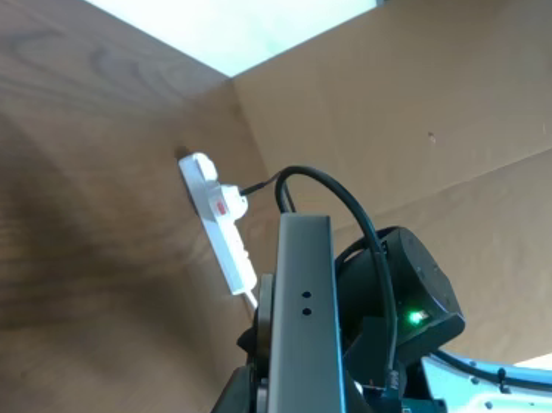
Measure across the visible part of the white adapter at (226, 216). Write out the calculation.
True size: about 20.7 cm
Edges: (199, 154), (255, 284)
Size in pixels = sqrt((255 - 199)^2 + (284 - 154)^2) = 142 px
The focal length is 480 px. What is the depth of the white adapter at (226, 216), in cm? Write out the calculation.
Distance = focal length * true size / size in pixels = 480 * 20.7 / 142 = 70.0 cm
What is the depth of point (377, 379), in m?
0.252
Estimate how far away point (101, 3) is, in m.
0.623
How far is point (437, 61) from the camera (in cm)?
99.3
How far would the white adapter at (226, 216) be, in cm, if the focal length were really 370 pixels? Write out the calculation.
Distance = focal length * true size / size in pixels = 370 * 20.7 / 142 = 53.9 cm
